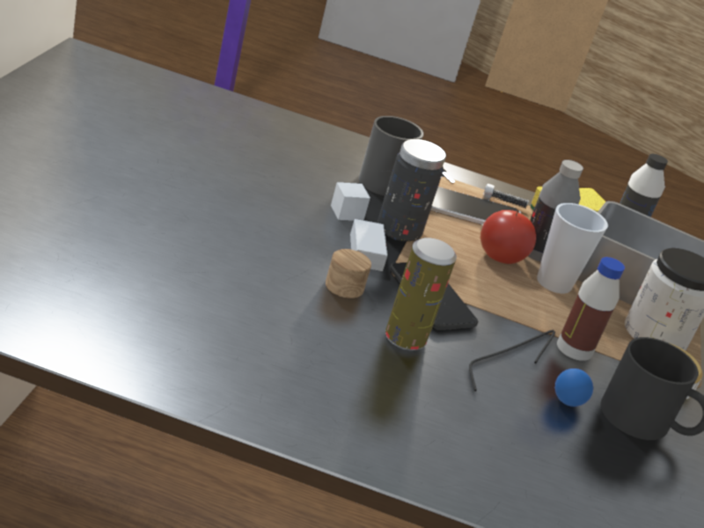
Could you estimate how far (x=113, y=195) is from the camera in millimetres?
1362

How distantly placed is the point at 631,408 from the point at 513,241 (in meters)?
0.32

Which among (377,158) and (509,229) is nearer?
(509,229)

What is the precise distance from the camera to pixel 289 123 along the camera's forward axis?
1.68 metres

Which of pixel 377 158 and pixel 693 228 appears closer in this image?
pixel 377 158

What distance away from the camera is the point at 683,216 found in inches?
146.76

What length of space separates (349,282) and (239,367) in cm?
21.5

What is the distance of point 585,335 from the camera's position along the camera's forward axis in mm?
1279

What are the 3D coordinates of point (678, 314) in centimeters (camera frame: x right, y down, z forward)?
(42.3, 6.6, 131.8)

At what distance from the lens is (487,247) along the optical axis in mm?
1435

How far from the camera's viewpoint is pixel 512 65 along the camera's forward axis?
4.29 metres

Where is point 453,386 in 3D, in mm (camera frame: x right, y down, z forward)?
(119, 144, 1191)

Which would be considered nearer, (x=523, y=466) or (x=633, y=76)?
(x=523, y=466)

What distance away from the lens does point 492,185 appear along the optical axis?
1613mm

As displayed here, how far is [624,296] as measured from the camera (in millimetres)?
1449

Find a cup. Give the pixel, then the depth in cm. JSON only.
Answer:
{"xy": [569, 245], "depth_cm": 138.1}

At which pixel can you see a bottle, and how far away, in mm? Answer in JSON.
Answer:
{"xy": [591, 311], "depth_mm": 1261}

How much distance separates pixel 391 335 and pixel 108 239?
37.4cm

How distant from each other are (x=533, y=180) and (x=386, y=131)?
219.1 cm
